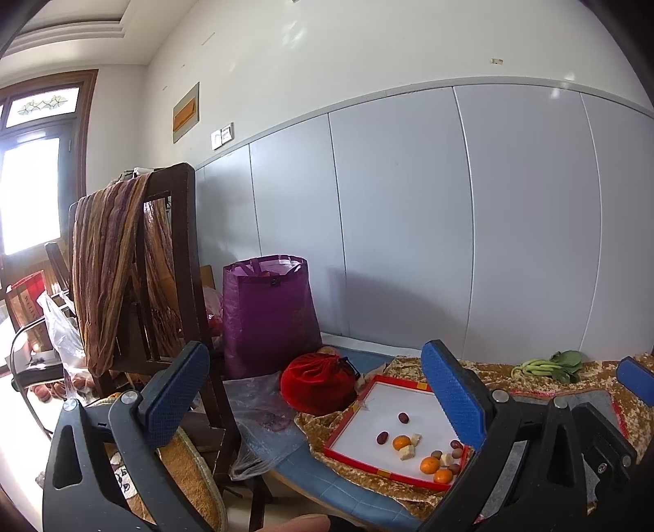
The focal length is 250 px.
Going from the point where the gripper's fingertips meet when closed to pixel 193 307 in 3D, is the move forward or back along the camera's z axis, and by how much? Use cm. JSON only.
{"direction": "forward", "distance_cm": 24.1}

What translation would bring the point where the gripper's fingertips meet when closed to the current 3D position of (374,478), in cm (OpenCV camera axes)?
(10.2, 31.9, 17.6)

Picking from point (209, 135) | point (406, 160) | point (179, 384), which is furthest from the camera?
point (209, 135)

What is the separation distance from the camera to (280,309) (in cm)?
56.6

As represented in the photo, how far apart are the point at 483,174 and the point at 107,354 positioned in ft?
2.993

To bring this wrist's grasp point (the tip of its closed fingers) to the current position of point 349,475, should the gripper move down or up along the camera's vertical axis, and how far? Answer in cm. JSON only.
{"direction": "down", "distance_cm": 32.1}

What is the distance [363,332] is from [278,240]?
1.472ft

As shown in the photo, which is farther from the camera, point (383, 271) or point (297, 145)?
point (297, 145)

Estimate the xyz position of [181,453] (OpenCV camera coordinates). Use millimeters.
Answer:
(-228, 318, 299)

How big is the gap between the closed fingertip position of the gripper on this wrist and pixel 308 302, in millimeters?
514

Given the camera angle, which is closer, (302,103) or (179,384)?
(179,384)

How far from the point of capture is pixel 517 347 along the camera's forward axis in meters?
0.496

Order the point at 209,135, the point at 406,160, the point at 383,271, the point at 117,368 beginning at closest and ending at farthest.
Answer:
the point at 117,368
the point at 406,160
the point at 383,271
the point at 209,135

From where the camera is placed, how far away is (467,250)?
54.7 centimetres

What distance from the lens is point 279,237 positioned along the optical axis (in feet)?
3.042

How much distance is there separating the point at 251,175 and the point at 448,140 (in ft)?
2.401

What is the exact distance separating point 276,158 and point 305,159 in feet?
0.451

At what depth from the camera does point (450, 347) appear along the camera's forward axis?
625 mm

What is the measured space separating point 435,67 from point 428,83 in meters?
0.062

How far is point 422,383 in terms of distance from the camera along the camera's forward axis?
1.700 ft

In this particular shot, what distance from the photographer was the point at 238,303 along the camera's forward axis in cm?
54.7

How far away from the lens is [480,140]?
453 mm

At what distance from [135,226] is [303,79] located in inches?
28.55

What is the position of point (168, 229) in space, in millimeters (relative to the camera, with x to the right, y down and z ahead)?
(-275, -72, 413)

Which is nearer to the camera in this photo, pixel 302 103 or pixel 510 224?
pixel 510 224

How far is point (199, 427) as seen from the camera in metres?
0.384

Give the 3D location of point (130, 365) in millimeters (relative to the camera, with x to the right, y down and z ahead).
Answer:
(-376, 198, 384)
